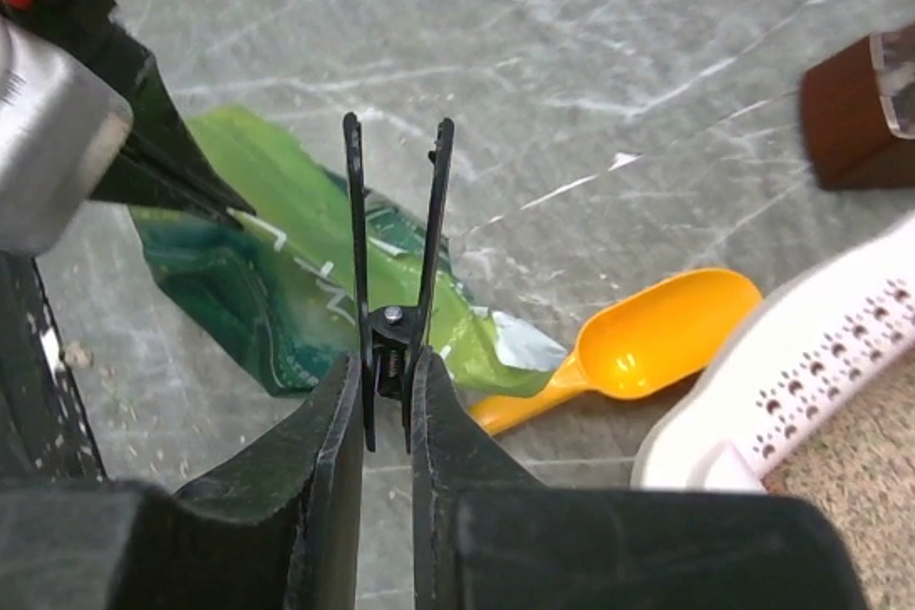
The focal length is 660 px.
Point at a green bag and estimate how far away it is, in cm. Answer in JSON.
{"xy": [268, 287], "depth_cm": 33.3}
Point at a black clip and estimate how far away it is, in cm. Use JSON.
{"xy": [394, 329], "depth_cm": 15.2}
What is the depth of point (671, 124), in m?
0.49
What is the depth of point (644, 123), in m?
0.49
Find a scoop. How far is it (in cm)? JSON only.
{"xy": [656, 337], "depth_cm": 41.6}
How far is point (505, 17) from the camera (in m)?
0.51
